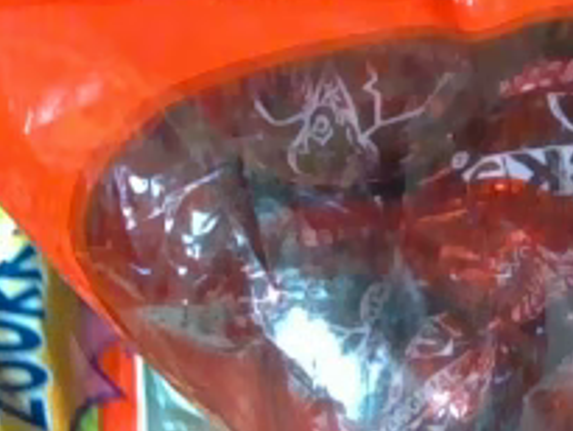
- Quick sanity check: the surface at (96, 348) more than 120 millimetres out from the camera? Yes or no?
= Yes
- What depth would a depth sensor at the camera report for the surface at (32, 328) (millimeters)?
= 194
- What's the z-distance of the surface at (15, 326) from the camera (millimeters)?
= 193
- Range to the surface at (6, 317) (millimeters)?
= 192
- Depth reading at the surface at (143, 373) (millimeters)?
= 202
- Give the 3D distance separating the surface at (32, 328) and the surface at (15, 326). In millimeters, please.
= 3
